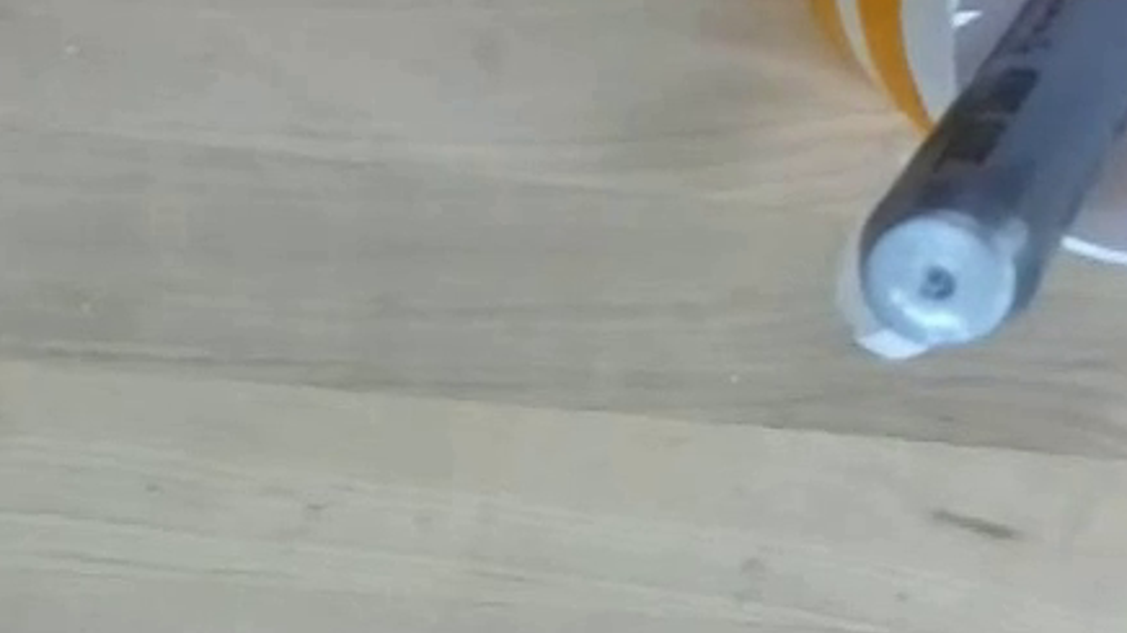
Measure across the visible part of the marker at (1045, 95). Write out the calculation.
Physical size ~ 2.1 cm
Opposite edges: (988, 56), (1124, 150)
Apparent size = sqrt((1124 - 988)**2 + (150 - 56)**2) = 165 px
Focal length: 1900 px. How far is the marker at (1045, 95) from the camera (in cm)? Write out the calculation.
Depth = focal length * physical size / apparent size = 1900 * 2.1 / 165 = 24.2 cm
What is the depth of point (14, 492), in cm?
35.5
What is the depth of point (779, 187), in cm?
34.1
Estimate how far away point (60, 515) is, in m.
0.358
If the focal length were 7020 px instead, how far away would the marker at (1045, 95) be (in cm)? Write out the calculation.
Depth = focal length * physical size / apparent size = 7020 * 2.1 / 165 = 89.3 cm
